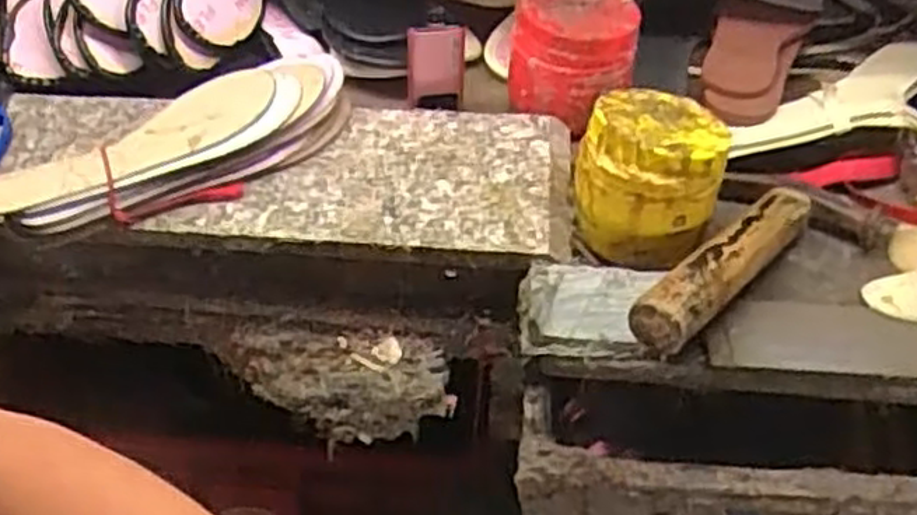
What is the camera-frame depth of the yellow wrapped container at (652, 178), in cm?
66.0
